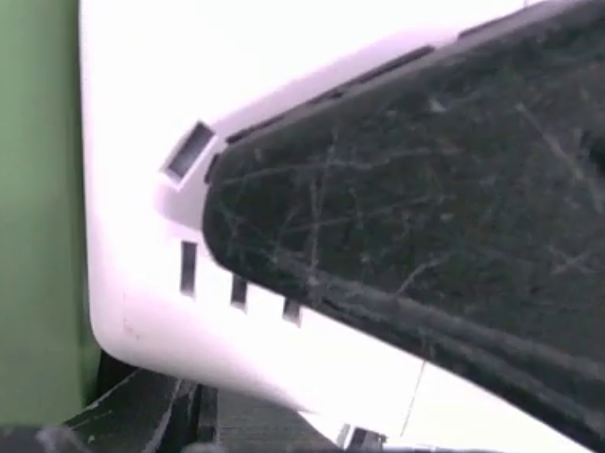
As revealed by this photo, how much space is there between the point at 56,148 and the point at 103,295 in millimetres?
19

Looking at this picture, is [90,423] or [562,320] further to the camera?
[90,423]

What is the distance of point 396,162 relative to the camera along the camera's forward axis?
0.179ft

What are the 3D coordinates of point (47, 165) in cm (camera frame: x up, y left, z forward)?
(0.8, 3.2, 7.5)

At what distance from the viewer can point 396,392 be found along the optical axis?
7.6cm

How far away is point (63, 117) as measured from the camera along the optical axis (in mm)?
73

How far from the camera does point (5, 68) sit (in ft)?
0.232

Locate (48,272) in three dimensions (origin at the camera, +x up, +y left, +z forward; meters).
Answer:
(-0.006, 0.034, 0.081)

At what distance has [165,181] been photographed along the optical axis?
0.072 meters

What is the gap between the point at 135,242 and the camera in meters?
0.075

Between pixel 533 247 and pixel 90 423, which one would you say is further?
pixel 90 423

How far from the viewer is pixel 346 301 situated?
62 millimetres

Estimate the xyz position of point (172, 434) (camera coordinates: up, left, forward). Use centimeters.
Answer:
(-2.6, 1.6, 7.5)

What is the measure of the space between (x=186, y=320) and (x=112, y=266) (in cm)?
1.1

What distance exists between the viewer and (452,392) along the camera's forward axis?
0.074m

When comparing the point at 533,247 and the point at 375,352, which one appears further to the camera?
the point at 375,352

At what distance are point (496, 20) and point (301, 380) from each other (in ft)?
0.149

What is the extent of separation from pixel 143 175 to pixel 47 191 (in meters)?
0.015

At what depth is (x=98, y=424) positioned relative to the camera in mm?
77

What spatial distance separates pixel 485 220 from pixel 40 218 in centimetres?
5.5
